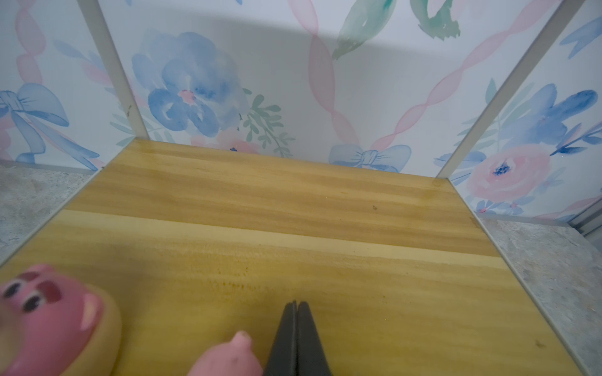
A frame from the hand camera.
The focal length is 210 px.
Please report the distance between the lens and point 240,22. Roughly is fine. Answer in a sentence.
Its depth is about 254 mm.
Estimate the true distance between point 355,242 and point 447,85. Roughly is fine. Tell me briefly.
Straight line: 293 mm.
How far is point 135,231 from me, looking through this camera? Roughly is fine. Answer in a sentence.
Its depth is about 126 mm.
Depth of point 135,209 from the viewer? Roughly is fine. Answer in a sentence.
The camera is 137 mm from point 135,209.
Does point 59,319 or point 355,242 sit farther from the camera? Tell me briefly.
Point 355,242, by depth.
Work out how far point 396,77 is from point 59,319. Roughly is fine. Answer in a sentence.
It's about 363 mm.
